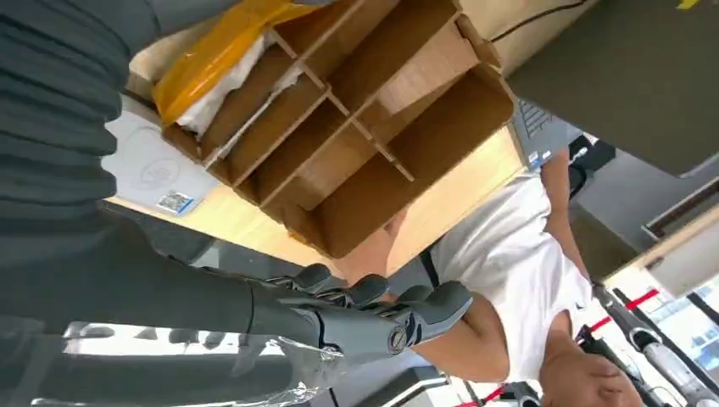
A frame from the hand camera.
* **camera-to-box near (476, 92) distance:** 0.30 meters.
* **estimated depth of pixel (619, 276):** 2.03 meters.
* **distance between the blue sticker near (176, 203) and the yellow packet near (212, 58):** 0.15 meters.
